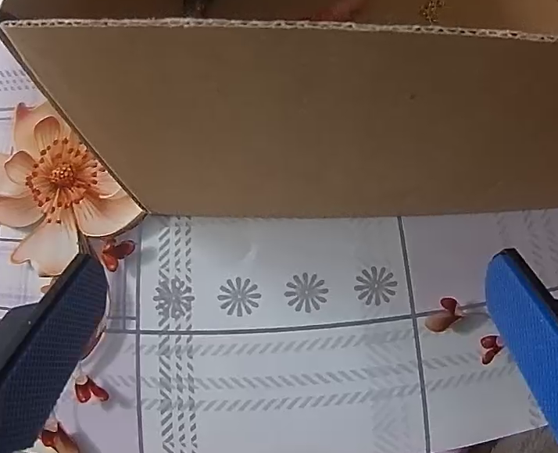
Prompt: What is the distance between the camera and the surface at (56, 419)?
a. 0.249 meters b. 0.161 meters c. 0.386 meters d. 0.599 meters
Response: b

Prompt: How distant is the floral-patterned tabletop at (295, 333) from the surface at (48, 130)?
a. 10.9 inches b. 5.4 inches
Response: b

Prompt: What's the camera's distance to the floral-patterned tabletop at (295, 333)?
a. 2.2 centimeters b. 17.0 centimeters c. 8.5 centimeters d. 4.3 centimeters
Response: b

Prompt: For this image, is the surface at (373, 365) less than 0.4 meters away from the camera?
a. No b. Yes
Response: b

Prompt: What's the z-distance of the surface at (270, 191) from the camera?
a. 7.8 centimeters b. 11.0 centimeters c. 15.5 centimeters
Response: c

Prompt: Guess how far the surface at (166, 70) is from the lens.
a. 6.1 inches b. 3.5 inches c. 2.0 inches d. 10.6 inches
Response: b

